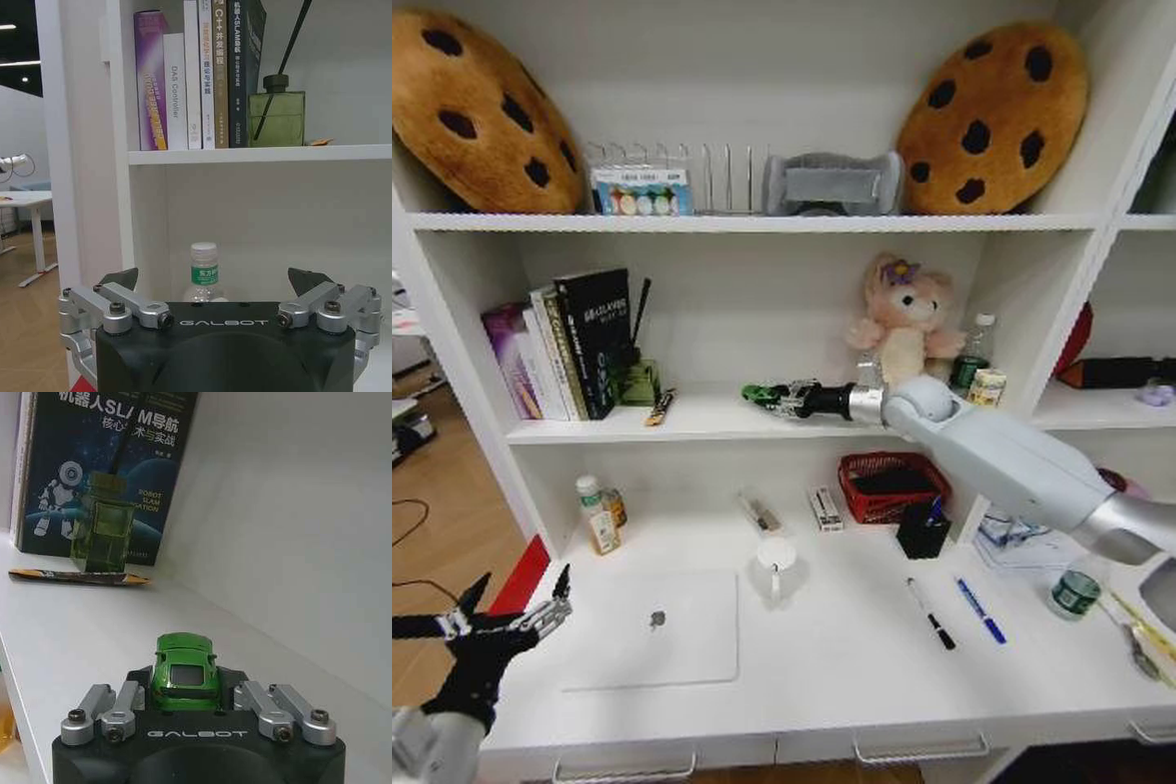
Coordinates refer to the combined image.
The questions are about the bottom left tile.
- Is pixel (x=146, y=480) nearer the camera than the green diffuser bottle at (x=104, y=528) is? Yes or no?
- no
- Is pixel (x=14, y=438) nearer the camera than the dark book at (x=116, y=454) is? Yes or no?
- no
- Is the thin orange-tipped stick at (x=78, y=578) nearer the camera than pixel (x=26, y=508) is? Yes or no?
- yes
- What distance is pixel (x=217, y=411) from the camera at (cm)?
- It's roughly 43.1cm from the lens.
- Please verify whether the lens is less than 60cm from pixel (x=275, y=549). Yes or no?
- yes
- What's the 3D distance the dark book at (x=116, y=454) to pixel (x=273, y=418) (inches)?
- Close to 6.6in.
